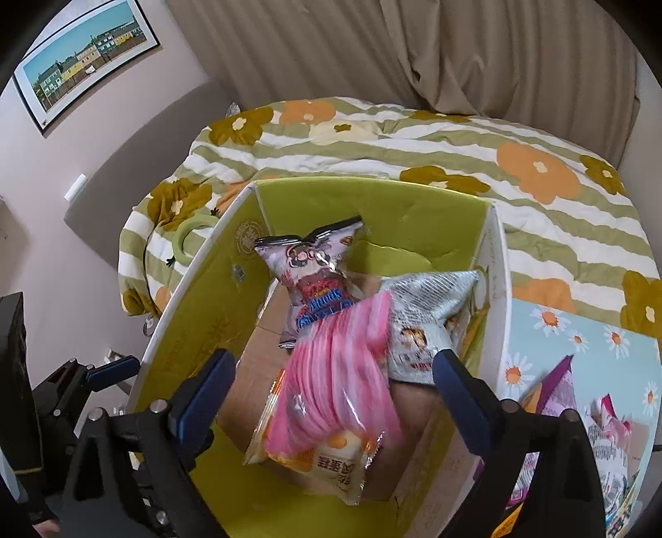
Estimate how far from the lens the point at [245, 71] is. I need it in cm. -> 93.5
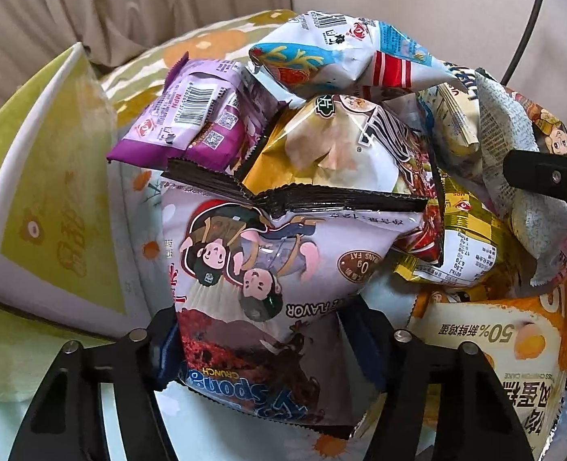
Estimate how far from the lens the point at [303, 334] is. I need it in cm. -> 7.8
